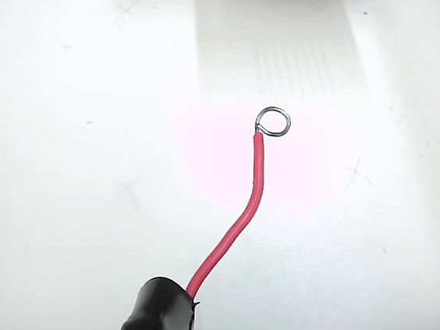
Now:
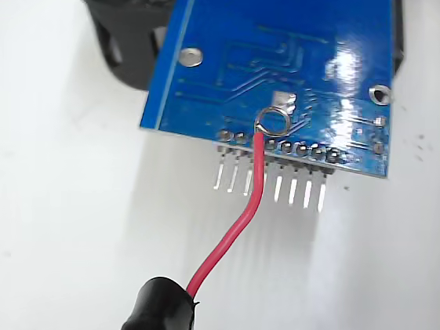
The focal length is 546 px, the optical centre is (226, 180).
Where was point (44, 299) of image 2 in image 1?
[124, 147]
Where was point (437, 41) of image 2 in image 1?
out of view
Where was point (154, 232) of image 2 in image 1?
[215, 67]
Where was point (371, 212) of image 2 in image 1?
[382, 25]
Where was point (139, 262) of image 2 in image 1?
[209, 92]
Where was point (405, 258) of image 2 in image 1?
[421, 52]
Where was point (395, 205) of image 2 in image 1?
[398, 20]
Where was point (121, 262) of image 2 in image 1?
[192, 96]
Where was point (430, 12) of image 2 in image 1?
out of view
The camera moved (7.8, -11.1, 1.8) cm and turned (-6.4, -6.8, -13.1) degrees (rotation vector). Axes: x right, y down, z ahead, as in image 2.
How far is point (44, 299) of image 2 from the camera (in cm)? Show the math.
Same point in image 1: (124, 147)
Lens distortion: too large to triangulate
Depth ≈ 24.3 cm
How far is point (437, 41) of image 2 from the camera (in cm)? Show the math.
Same point in image 1: out of view, so can't triangulate
Depth ≈ 28.2 cm
